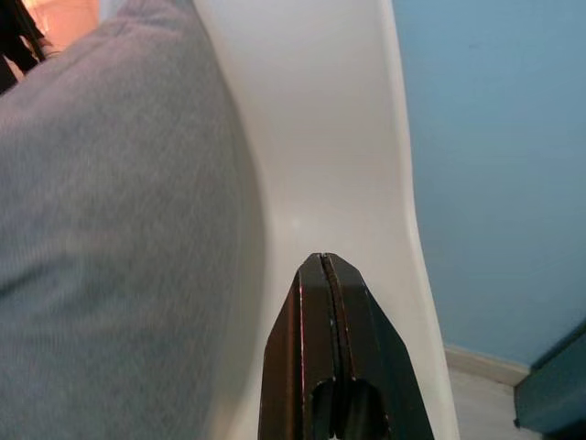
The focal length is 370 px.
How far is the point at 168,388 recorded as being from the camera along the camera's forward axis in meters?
0.18

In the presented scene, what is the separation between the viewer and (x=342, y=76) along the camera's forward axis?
320 millimetres

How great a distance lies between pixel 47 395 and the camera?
14.9cm

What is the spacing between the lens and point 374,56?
0.31m

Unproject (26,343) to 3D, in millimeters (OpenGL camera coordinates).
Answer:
(-108, -52, -152)

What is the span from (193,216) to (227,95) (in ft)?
0.49

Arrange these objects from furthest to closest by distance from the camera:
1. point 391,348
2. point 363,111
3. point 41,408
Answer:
point 363,111 > point 41,408 > point 391,348

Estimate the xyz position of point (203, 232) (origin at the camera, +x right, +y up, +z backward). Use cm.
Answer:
(-5.3, -1.0, -22.3)

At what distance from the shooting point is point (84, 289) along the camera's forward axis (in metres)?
0.16

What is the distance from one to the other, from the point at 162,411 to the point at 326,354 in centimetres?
14.0

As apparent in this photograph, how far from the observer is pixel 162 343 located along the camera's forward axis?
178mm

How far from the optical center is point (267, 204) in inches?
13.84

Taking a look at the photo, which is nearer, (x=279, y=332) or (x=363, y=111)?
(x=279, y=332)

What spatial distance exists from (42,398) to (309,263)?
13.0 cm

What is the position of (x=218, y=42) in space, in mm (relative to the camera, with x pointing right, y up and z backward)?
(-63, 147, -317)

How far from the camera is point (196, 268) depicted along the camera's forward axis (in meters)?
0.20

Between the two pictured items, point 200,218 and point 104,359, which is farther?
point 200,218

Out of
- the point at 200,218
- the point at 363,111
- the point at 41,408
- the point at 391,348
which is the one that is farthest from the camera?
the point at 363,111

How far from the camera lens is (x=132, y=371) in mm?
166

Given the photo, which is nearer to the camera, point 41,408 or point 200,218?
point 41,408

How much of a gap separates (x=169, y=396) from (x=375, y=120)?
252 mm

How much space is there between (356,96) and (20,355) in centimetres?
28.0

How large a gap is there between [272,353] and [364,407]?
2.0cm
